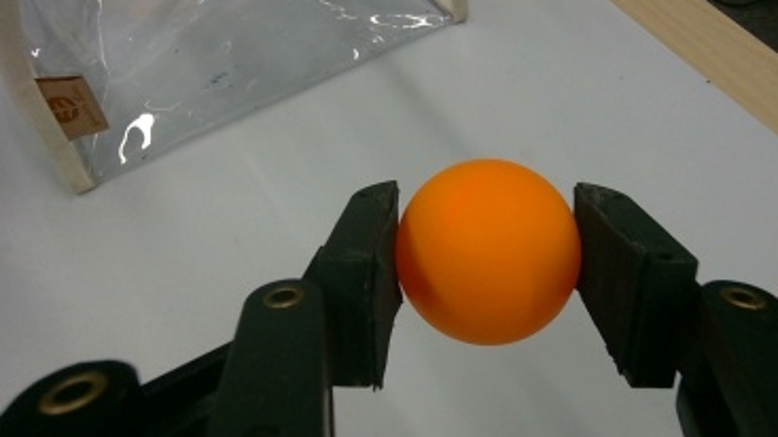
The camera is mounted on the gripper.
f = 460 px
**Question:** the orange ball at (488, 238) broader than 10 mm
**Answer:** Yes.

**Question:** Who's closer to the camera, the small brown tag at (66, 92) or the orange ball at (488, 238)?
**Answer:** orange ball

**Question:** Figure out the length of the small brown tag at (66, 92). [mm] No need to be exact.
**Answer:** 29

